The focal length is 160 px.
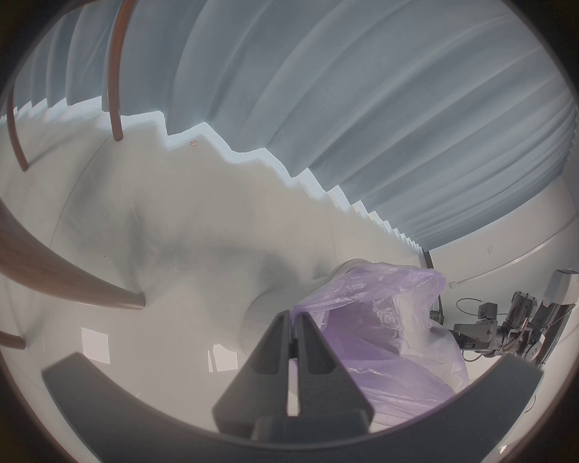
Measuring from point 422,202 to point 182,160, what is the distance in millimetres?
1231

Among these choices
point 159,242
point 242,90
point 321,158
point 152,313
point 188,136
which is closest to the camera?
point 152,313

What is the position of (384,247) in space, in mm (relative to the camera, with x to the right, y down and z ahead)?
(621, 105, 927)

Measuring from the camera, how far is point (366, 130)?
1.457 ft

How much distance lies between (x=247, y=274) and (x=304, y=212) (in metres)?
0.311

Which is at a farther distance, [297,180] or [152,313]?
[297,180]

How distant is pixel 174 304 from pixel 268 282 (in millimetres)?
219

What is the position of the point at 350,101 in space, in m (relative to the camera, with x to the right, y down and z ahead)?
(0.166, -0.355, 0.334)

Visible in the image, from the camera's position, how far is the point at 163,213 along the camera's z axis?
0.286 meters

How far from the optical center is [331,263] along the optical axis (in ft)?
1.861

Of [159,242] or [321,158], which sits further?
[321,158]

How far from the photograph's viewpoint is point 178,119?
1.105ft

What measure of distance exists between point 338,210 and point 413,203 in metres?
0.569

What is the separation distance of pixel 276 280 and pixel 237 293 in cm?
11.1

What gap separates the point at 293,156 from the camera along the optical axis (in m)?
0.520

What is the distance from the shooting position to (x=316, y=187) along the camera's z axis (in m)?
0.673

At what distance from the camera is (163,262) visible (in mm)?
259

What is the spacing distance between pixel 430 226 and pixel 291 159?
56.48 inches

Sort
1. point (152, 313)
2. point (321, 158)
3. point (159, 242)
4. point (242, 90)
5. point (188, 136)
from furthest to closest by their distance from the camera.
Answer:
point (321, 158), point (188, 136), point (242, 90), point (159, 242), point (152, 313)

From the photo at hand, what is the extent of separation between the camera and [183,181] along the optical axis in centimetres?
33.7

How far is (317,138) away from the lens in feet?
1.453

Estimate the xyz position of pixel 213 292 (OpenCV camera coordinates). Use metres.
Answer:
(-0.160, 0.128, 0.299)
